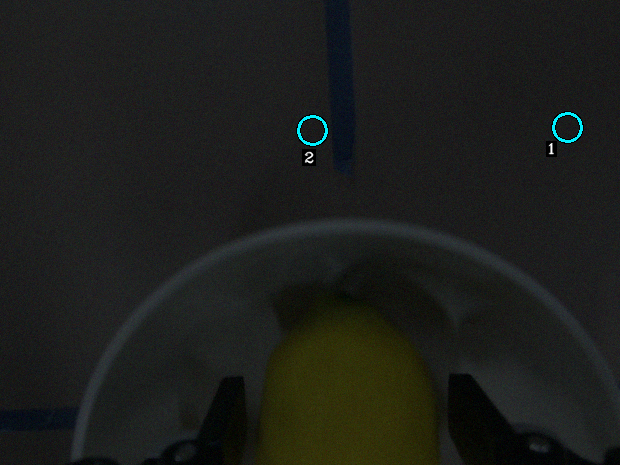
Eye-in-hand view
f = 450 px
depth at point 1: 7.0 inches
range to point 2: 7.2 inches
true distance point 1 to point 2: 4.0 inches
